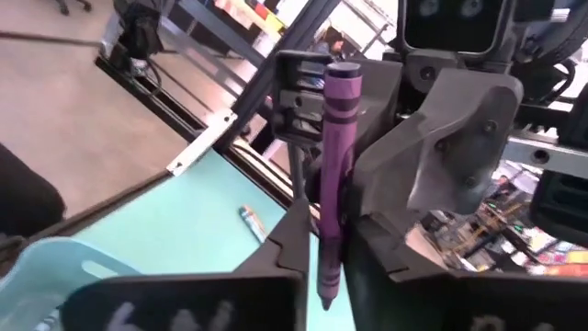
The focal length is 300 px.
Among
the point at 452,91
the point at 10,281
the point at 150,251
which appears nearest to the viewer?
the point at 452,91

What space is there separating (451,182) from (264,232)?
0.403m

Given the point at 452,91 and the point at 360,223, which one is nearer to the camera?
the point at 360,223

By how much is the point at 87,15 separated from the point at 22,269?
2.642 metres

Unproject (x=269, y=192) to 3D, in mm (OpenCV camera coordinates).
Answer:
(-53, 50, 601)

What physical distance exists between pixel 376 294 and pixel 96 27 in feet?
9.027

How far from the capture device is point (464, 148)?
12.7 cm

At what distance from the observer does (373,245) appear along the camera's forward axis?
0.073 meters

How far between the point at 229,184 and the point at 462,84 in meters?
0.472

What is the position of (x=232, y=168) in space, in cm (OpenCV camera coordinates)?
(-12.4, 0.2, 58.7)

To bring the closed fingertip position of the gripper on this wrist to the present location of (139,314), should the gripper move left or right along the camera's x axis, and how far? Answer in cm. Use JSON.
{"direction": "left", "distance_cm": 3.1}

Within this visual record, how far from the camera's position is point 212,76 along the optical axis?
207.2 cm

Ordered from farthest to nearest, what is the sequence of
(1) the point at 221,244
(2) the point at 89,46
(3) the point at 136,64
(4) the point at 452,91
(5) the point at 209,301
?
(2) the point at 89,46 → (3) the point at 136,64 → (1) the point at 221,244 → (4) the point at 452,91 → (5) the point at 209,301

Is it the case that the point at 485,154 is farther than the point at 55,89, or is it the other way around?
the point at 55,89

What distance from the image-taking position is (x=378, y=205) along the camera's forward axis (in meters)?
0.100

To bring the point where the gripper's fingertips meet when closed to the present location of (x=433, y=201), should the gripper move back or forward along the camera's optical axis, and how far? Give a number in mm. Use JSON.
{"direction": "forward", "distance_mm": 23}

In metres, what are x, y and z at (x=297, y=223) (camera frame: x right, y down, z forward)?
(0.000, 0.016, 0.087)

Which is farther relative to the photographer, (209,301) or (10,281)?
(10,281)

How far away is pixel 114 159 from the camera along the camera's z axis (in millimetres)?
1437

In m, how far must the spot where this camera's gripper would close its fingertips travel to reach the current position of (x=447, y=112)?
0.064

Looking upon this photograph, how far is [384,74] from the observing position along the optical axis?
0.457ft

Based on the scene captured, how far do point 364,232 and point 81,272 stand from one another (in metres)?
0.277

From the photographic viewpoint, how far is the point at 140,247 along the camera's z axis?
351mm

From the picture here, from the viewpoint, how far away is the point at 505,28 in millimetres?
137

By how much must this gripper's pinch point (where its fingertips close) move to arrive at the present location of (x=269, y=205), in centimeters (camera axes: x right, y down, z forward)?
(-6.2, 5.6, 47.6)

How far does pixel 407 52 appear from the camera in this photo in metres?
0.159

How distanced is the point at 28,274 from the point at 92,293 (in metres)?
0.273
